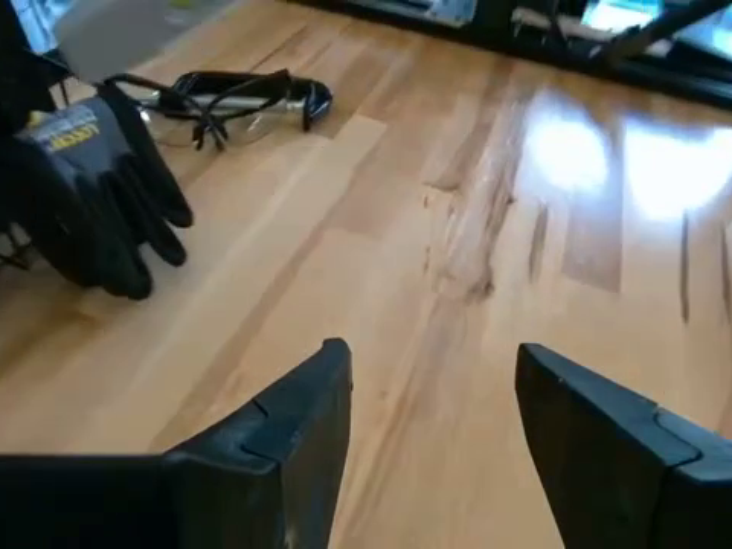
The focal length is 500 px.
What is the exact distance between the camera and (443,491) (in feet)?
0.821

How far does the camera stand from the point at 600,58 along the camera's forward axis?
58.0 cm

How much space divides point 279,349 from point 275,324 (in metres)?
0.019

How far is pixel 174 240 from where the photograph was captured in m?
0.318

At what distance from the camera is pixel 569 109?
0.535m

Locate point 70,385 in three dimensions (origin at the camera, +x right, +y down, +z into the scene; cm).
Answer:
(-16.2, 6.1, 27.2)

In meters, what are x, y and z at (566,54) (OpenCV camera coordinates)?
(0.242, -0.266, 0.589)

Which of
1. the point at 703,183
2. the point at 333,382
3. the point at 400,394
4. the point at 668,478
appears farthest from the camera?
the point at 703,183

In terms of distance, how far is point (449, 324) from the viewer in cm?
32.3

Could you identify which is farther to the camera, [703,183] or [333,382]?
[703,183]

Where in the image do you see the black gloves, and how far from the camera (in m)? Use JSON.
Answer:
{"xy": [84, 189], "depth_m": 0.271}

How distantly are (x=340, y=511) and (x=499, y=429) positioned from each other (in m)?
0.099

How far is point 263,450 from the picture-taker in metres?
0.062

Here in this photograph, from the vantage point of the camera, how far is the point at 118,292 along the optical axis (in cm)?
26.7

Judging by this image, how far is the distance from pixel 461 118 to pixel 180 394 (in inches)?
14.87

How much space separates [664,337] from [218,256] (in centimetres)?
31.1

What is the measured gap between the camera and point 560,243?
0.386 metres

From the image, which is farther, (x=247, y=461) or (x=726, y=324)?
(x=726, y=324)
